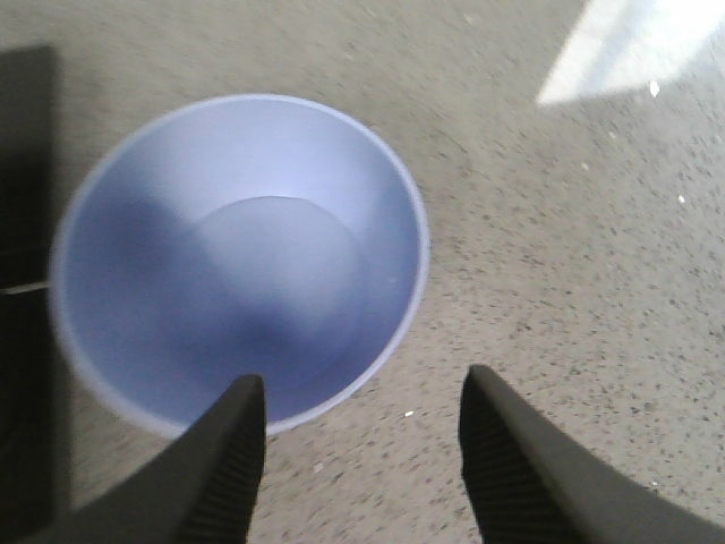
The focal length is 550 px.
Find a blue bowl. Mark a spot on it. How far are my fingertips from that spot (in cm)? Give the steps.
Where the fingertips would meet: at (370, 410), depth ≈ 11.7 cm
Blue bowl: at (247, 237), depth ≈ 29.9 cm
Forward = object depth − fingertip depth = 29.9 − 11.7 = 18.2 cm
Right of the fingertips ≈ -6.5 cm
Down from the fingertips ≈ -4.4 cm
Straight-line distance = √(forward² + right² + down²) = √(18.2² + (-6.5)² + (-4.4)²) = 19.8 cm
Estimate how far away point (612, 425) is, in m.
0.276
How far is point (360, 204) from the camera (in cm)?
28.0
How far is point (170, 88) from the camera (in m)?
0.351
